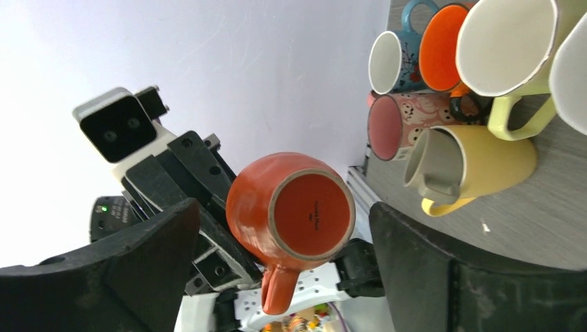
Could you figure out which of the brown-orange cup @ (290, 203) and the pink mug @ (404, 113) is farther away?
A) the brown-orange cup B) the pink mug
B
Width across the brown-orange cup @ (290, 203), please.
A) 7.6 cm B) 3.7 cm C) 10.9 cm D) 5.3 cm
D
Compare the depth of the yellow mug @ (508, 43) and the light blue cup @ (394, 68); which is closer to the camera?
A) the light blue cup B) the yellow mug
B
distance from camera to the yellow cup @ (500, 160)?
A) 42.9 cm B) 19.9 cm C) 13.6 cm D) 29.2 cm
D
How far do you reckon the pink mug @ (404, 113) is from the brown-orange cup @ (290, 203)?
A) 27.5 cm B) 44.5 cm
A
